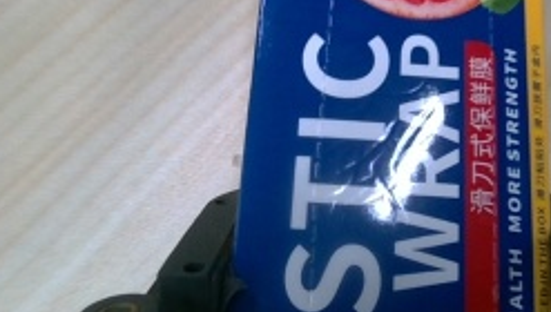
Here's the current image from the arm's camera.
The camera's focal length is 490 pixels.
(1) Nearer to camera: the spot at (407, 215), or the spot at (181, 219)?
Solution: The spot at (407, 215).
(2) Which of the spot at (161, 94) and the spot at (371, 110) is at the front, depth-wise?
Solution: The spot at (371, 110).
(3) So how far away from us is the spot at (168, 230) in this picture (cm)? Roughly is fine.
Solution: 13 cm.
(4) Which sits further from the lens, the spot at (273, 257) or the spot at (168, 134)?
Solution: The spot at (168, 134).
(5) Based on this photo, what's the distance between the spot at (273, 257) and the spot at (168, 230) (cm)? Roughly is fine.
Solution: 6 cm.
